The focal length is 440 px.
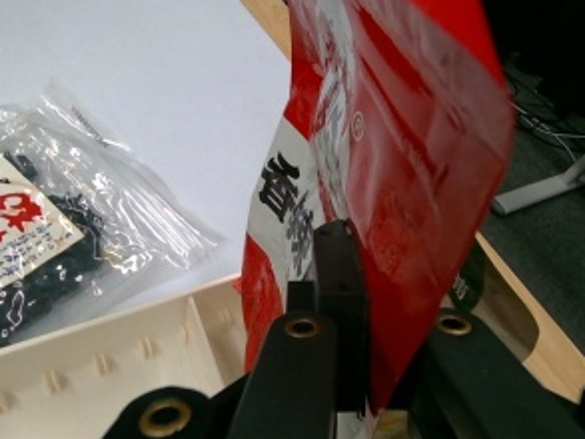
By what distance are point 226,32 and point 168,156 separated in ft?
0.65

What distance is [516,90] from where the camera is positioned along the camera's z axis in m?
1.88

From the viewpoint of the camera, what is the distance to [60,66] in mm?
403

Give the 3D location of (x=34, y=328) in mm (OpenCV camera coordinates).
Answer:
(-149, 63, 257)

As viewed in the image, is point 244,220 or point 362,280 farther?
point 244,220

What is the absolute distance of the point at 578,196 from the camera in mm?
1562

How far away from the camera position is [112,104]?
0.39 meters

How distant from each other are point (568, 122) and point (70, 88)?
6.634 ft

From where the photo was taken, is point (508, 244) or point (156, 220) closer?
point (156, 220)

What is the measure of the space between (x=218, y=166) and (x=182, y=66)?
0.13m

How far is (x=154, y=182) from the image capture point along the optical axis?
34.9 centimetres

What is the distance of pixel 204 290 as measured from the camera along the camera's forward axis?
9.91 inches

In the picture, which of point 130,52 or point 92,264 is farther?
point 130,52

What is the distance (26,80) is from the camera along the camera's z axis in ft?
1.26

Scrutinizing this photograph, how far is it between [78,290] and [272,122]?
22.9 cm

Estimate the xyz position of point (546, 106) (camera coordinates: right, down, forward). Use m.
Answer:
(1.121, -0.499, 1.862)

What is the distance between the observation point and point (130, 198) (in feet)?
1.10

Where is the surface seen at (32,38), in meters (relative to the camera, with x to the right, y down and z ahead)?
(-0.240, -0.168, 0.415)

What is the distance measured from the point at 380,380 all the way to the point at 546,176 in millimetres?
1783

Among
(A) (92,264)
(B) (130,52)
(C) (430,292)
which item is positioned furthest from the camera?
(B) (130,52)

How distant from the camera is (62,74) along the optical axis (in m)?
0.40

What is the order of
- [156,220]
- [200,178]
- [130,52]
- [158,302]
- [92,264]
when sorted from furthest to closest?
[130,52], [200,178], [156,220], [92,264], [158,302]

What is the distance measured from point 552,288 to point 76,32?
4.505ft
